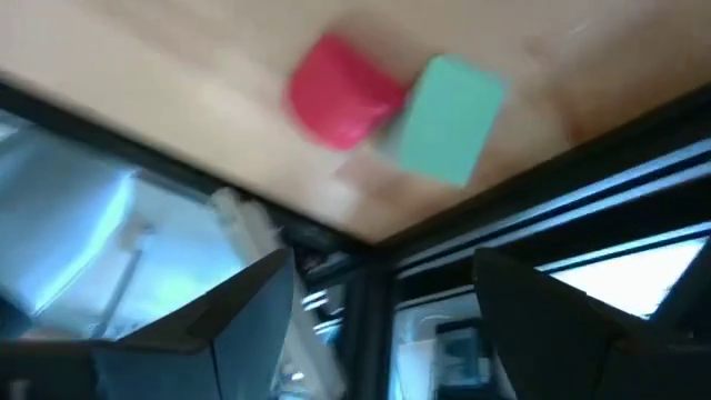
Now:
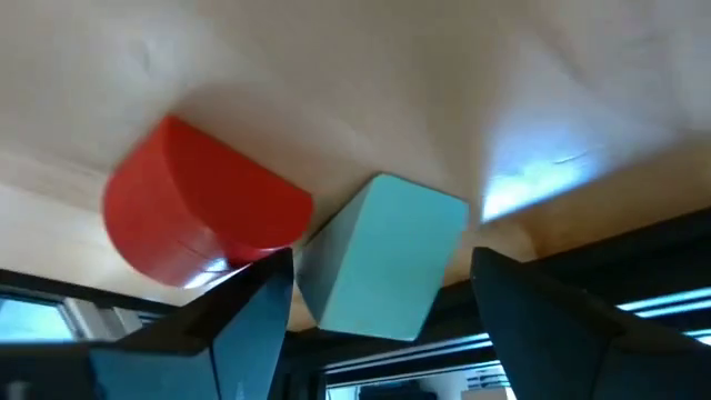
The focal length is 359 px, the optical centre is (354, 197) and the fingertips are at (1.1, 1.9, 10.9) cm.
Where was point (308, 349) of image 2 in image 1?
[382, 257]
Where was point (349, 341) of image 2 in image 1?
[409, 242]
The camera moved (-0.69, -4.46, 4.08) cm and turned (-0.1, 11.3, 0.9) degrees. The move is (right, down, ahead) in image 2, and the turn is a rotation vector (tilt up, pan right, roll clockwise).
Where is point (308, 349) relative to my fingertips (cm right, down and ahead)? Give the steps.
In image 1: (382, 257)
Lens distortion: small
Without the rotation = (382, 257) rotated by (0.1, -11.3, -0.9) degrees = (312, 257)
Disparity in y = 257 − 349 = -92 px
Pixels from centre = 257 − 197 = 60 px
Depth = (focal length × move down − pixels from centre × move ahead) / disparity = (359 × (-4.46) − 60 × 4.08) / (-92) = (-1601.14 − 244.8) / (-92) = -1845.94 / (-92) = 20.1 cm
Right of the camera = (x − centre x) × depth / focal length = (308 − 354) × 20.1 / 359 = -2.6 cm
Down from the camera = (y − centre y) × depth / focal length = (349 − 197) × 20.1 / 359 = 8.5 cm
Offset = (right, down, depth) − fingertips = (-2.6, 8.5, 20.1) − (1.1, 1.9, 10.9) = (-3.7, 6.6, 9.2) cm
If I closed now, would that point be between the fingertips? no
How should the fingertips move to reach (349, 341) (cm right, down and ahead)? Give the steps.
In image 1: (409, 242)
Lens distortion: small
Without the rotation = (409, 242) rotated by (0.1, -11.3, -0.9) degrees = (338, 241)
Disparity in y = 241 − 341 = -100 px
Pixels from centre = 241 − 197 = 44 px
Depth = (focal length × move down − pixels from centre × move ahead) / disparity = (359 × (-4.46) − 44 × 4.08) / (-100) = (-1601.14 − 179.52) / (-100) = -1780.66 / (-100) = 17.8 cm
Right of the camera = (x − centre x) × depth / focal length = (349 − 354) × 17.8 / 359 = -0.2 cm
Down from the camera = (y − centre y) × depth / focal length = (341 − 197) × 17.8 / 359 = 7.1 cm
Offset = (right, down, depth) − fingertips = (-0.2, 7.1, 17.8) − (1.1, 1.9, 10.9) = (-1.3, 5.2, 6.9) cm
If I closed now, would that point be between the fingertips? no
